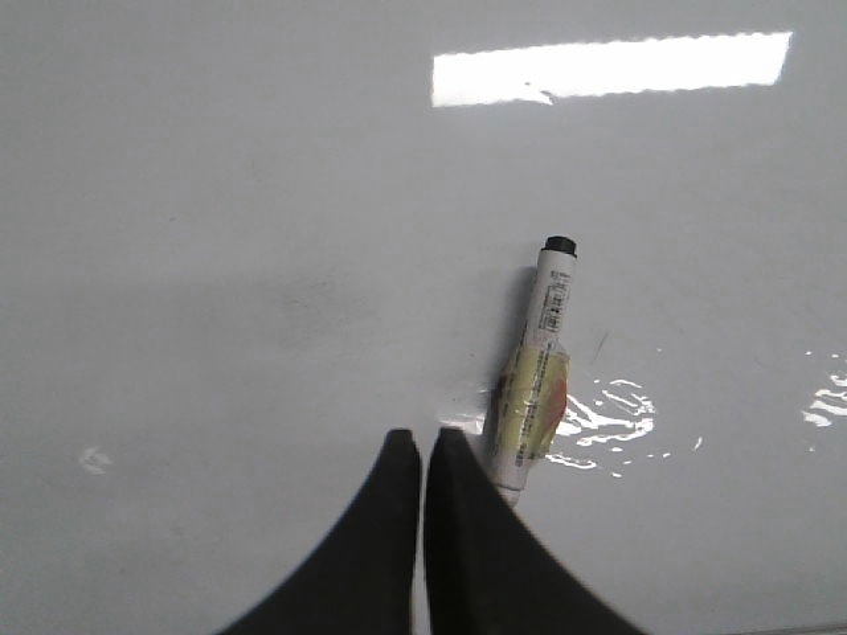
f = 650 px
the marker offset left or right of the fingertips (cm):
right by 4.6
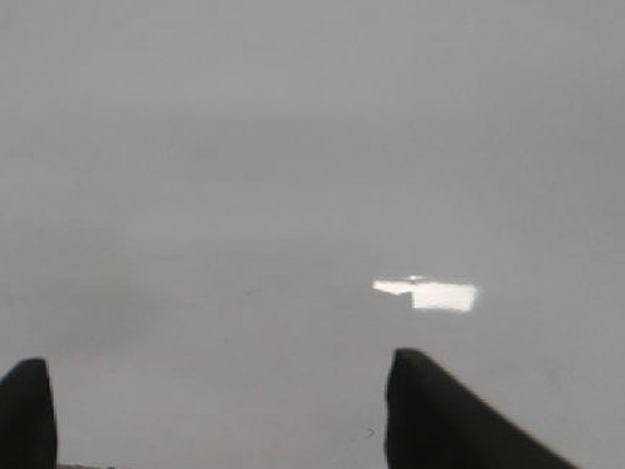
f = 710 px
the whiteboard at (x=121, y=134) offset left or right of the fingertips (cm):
left by 4.0
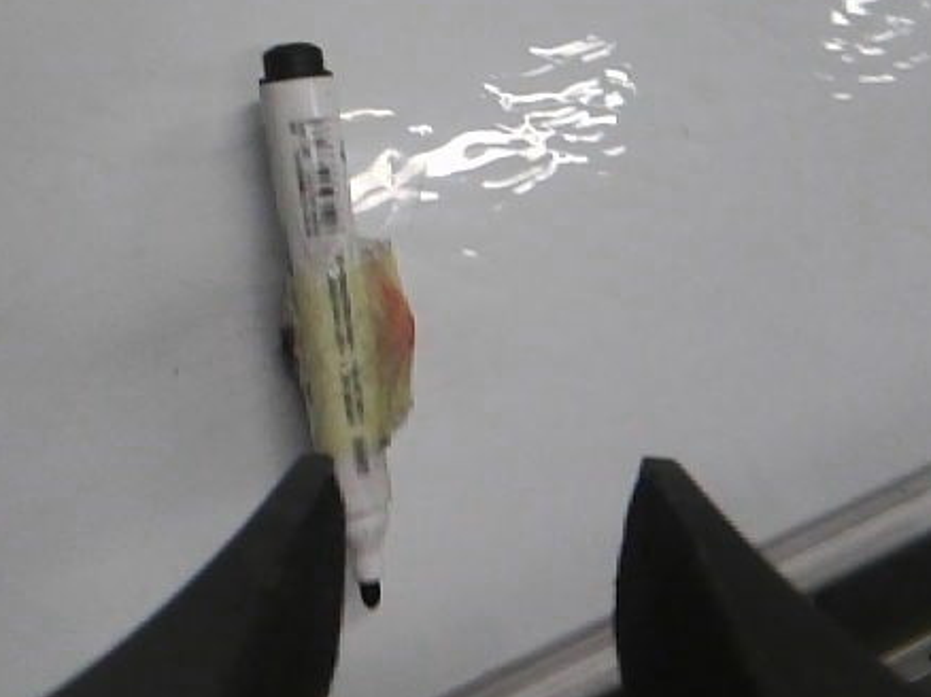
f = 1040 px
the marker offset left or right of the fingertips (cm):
left by 2.9
